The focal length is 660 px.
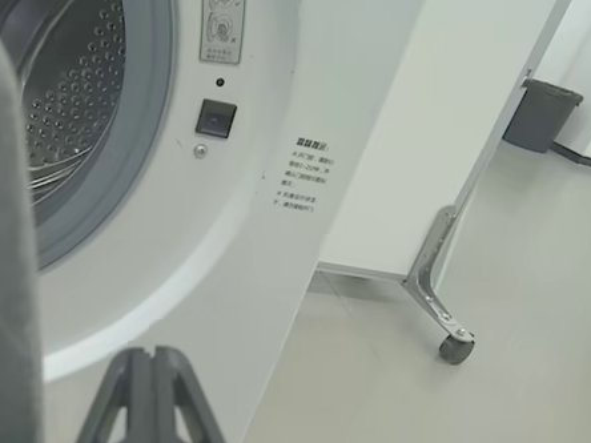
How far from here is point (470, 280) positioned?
166.2 centimetres

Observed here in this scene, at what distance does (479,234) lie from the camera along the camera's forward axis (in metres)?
1.99

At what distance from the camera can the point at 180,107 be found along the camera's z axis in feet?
1.32

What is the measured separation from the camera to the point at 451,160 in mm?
1289

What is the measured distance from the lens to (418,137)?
4.073 feet

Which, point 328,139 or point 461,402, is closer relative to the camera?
point 328,139

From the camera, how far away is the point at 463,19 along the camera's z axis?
1.16 meters

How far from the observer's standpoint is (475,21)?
3.849 ft

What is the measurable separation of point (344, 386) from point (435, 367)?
0.733 feet

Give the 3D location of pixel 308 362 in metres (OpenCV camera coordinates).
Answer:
(0.016, 0.232, 1.090)

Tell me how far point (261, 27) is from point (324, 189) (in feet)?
0.36

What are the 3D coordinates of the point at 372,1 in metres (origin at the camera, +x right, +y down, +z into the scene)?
(0.039, -0.121, 0.390)

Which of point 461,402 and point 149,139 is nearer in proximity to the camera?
point 149,139

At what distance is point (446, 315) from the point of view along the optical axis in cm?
128.6

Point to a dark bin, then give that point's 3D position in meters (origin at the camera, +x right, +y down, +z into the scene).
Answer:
(543, 115), at (1.164, -0.505, 3.563)

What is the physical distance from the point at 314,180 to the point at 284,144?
34 mm

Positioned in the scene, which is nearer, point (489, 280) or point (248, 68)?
point (248, 68)

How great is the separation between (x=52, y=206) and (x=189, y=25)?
0.14m
